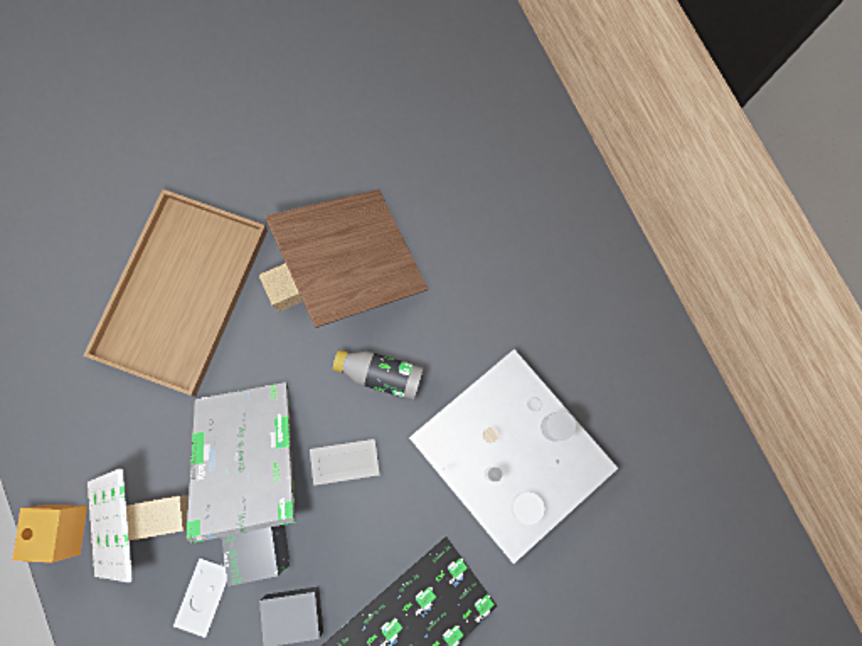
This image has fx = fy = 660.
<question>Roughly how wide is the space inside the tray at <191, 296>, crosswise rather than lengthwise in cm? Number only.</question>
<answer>14.8</answer>
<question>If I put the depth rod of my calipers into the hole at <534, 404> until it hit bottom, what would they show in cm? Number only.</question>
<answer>1.1</answer>
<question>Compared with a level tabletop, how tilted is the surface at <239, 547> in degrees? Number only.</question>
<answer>0</answer>
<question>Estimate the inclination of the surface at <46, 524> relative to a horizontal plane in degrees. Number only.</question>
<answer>0</answer>
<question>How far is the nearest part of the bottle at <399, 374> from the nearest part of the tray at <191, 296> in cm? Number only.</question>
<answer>16.6</answer>
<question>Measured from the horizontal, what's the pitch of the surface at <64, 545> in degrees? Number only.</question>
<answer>90</answer>
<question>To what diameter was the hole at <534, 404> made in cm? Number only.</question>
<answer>2.0</answer>
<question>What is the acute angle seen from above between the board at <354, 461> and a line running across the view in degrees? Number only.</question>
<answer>9</answer>
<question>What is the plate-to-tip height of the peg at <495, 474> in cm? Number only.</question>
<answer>4.5</answer>
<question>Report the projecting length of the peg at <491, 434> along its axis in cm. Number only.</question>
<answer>1.6</answer>
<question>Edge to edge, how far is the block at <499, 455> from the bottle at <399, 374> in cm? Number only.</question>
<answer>3.4</answer>
